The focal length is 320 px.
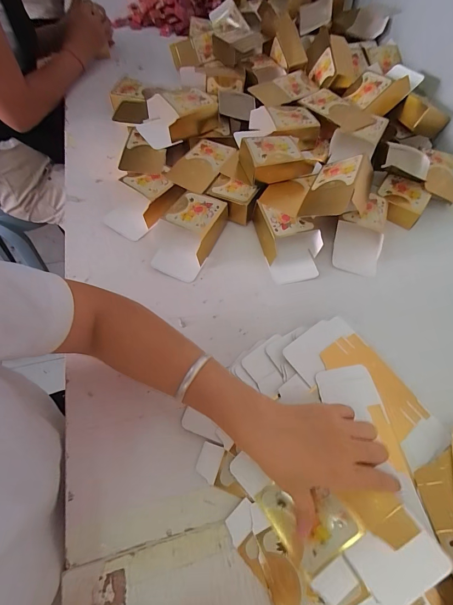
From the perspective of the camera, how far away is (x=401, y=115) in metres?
0.616

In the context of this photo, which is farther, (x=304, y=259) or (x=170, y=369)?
(x=304, y=259)

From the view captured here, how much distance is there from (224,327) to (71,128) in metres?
0.556

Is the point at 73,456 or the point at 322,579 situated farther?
the point at 73,456

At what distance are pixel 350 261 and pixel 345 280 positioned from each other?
33 millimetres

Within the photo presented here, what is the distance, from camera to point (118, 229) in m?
0.497

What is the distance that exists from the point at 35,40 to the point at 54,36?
0.042 m

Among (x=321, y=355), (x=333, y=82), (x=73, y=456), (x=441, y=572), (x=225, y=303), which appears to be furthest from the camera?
(x=333, y=82)

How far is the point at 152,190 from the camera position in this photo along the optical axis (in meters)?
0.492

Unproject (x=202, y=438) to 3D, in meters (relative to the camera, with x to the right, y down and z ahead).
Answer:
(-0.027, 0.148, 0.346)

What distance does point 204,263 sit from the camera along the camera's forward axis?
47.8 centimetres

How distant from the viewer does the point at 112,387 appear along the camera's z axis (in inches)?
14.62

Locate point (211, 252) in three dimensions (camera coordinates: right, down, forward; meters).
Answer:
(-0.023, -0.078, 0.492)

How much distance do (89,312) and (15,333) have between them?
0.063 m

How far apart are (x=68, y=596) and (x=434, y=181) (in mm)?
718

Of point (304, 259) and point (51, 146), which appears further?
point (51, 146)

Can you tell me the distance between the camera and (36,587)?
247 mm

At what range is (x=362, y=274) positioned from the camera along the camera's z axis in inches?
18.84

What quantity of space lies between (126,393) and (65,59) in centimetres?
81.1

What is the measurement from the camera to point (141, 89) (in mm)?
637

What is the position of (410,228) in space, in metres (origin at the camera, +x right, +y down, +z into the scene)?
(0.308, -0.124, 0.530)

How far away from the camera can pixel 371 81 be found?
0.591 metres

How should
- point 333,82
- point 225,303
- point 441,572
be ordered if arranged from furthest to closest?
point 333,82 → point 225,303 → point 441,572
